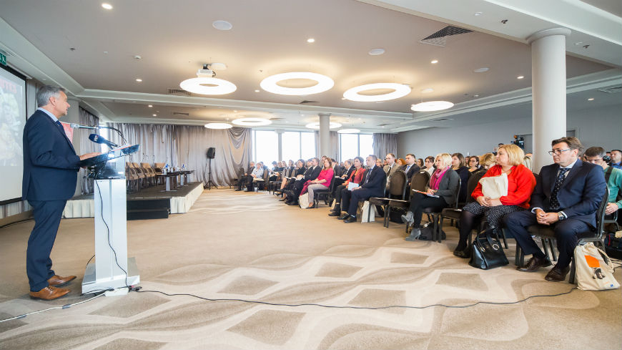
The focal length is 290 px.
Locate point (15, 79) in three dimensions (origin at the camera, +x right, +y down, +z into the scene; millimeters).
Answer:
(-5824, -1873, 5746)

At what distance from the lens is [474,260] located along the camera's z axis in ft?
9.52

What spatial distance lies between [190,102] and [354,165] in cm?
578

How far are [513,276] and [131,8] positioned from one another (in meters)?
5.59

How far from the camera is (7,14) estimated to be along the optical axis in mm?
4156

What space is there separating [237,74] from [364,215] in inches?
181

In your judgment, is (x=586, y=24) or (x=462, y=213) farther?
(x=586, y=24)

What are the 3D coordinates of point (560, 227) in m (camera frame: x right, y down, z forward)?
(2.17, 0.45, 2.54)

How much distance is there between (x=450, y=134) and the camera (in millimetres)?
15484

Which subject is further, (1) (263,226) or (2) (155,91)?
(2) (155,91)

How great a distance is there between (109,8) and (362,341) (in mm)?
5085

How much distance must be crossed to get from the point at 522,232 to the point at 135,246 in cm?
446

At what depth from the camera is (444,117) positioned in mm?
12195

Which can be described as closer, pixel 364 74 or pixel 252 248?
pixel 252 248

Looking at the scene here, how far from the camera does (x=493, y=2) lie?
3.60m

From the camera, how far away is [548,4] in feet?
13.0

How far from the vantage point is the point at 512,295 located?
2.27 m

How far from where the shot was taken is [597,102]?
9.54 metres

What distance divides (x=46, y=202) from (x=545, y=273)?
4.30m

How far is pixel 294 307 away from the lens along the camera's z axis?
2.10m

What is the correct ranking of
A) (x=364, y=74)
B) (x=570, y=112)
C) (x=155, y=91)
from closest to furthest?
(x=364, y=74)
(x=155, y=91)
(x=570, y=112)

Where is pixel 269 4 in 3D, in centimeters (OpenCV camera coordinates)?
(-57, -236, 404)

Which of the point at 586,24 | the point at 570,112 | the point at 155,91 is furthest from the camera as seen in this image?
the point at 570,112
